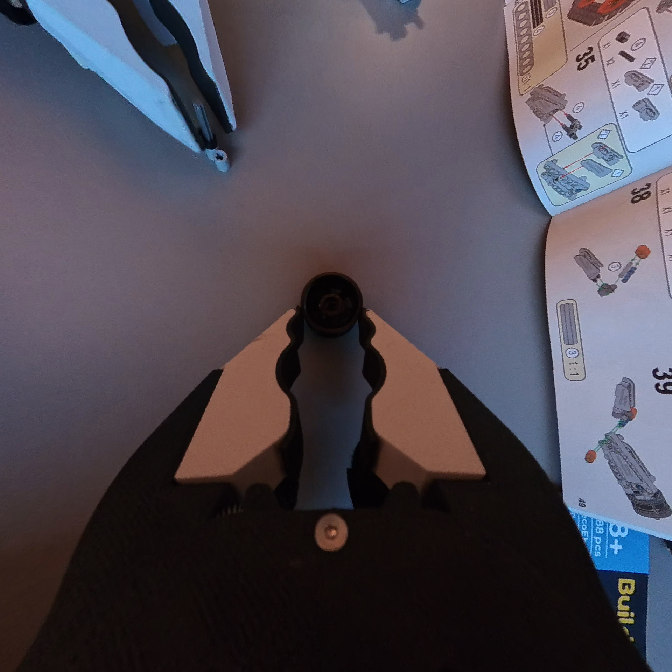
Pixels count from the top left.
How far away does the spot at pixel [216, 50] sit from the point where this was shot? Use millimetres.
134 millimetres.
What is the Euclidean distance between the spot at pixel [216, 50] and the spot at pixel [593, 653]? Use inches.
8.7 inches.
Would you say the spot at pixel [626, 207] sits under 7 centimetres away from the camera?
No.
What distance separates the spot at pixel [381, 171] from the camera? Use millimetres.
177 millimetres.
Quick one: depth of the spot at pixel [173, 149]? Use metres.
0.157 metres.
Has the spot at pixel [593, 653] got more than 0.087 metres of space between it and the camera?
No.
